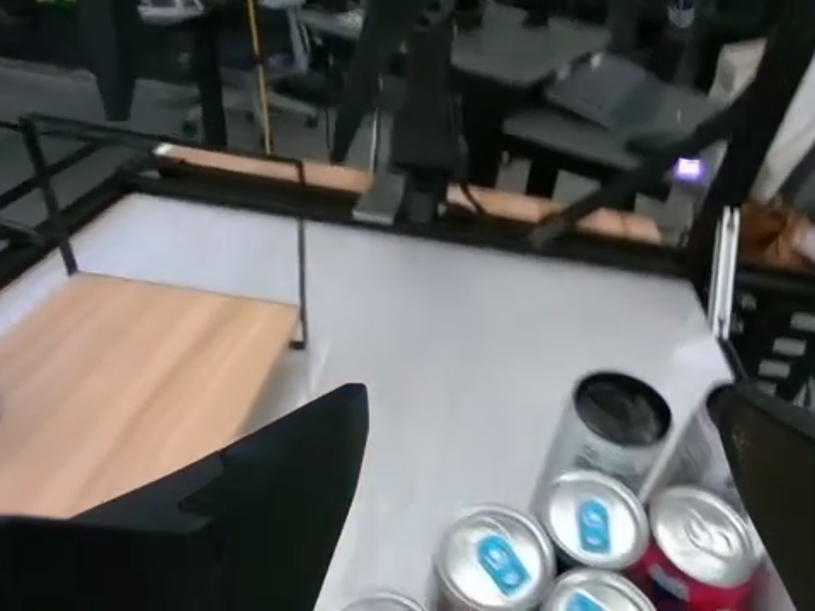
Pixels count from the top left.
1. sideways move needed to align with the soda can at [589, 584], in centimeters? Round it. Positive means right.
+3
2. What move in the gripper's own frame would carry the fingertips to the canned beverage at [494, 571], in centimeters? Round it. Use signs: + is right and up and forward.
(-1, -13, +9)
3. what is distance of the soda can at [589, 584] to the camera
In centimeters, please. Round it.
23
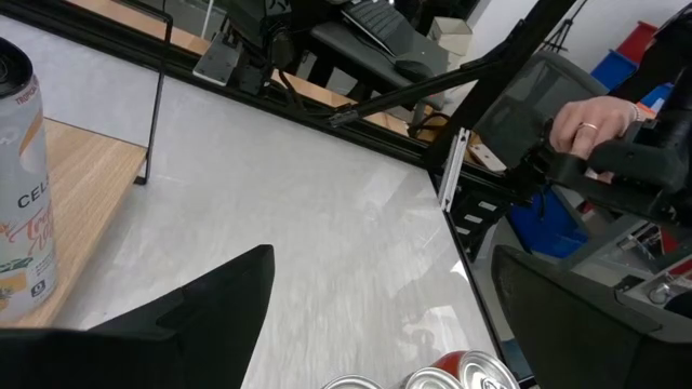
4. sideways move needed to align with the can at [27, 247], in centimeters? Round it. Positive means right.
-17
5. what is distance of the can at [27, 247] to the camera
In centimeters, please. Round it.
18
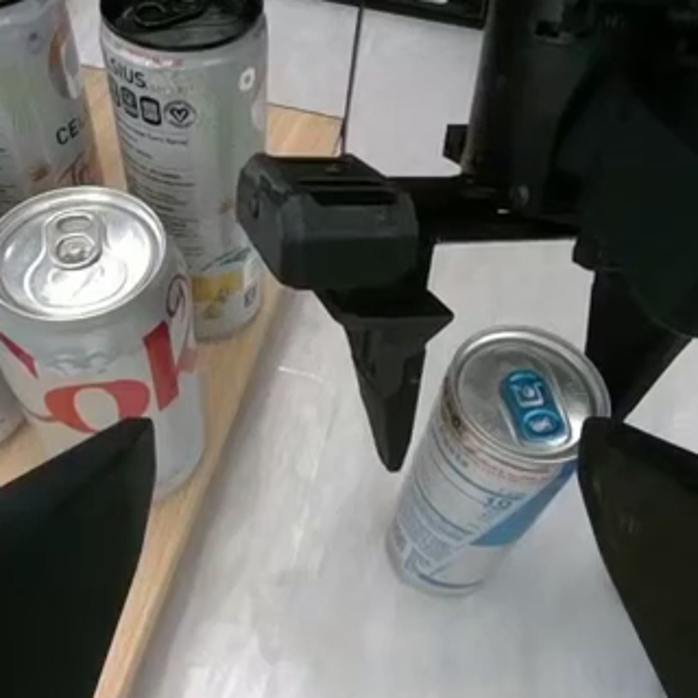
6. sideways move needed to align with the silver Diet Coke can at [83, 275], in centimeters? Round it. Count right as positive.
-7
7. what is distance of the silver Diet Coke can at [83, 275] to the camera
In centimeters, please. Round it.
21
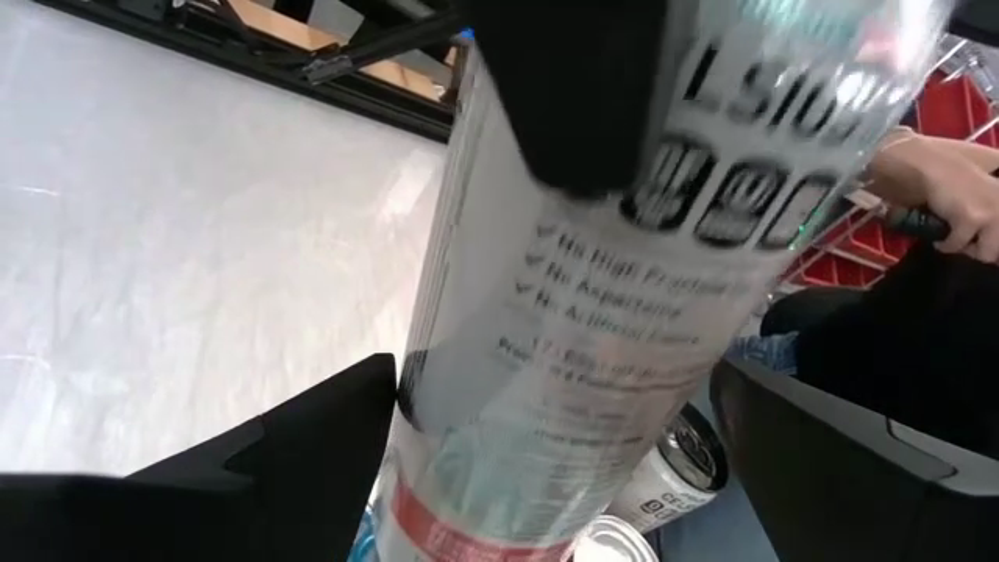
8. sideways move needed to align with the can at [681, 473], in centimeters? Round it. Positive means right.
+8
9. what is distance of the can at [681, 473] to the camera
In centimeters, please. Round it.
25
